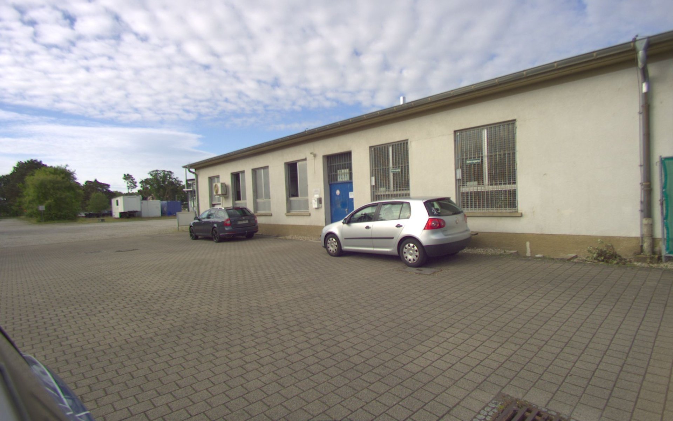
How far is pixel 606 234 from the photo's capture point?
7.32 metres

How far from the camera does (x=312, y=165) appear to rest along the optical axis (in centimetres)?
1429

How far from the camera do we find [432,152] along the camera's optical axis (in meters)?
10.2

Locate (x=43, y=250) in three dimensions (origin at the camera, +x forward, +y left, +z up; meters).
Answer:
(15.76, 12.98, -1.79)

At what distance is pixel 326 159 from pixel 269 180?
393 centimetres

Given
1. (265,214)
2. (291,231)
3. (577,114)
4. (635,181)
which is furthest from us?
(265,214)

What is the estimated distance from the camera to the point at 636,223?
6974 mm

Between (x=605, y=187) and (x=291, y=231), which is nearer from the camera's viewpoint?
(x=605, y=187)

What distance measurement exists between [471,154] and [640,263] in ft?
14.0

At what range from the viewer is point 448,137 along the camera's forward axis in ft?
32.3

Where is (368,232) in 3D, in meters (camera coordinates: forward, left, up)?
(8.49, -0.90, -0.55)

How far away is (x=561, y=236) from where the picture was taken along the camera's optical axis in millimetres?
7923

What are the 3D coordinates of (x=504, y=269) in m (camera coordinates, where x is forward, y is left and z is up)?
(6.65, -3.29, -1.11)

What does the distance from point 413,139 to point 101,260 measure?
10.8 m

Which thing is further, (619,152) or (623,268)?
(619,152)

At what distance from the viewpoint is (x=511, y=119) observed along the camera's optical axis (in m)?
8.70

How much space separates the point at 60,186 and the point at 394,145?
72.2 m

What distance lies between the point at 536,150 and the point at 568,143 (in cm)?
64

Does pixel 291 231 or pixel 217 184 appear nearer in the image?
pixel 291 231

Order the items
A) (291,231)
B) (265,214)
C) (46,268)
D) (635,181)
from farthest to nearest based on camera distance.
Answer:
(265,214), (291,231), (46,268), (635,181)

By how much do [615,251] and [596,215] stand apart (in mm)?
859

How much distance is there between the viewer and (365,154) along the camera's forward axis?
1215 cm

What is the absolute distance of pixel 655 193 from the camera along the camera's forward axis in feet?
22.0
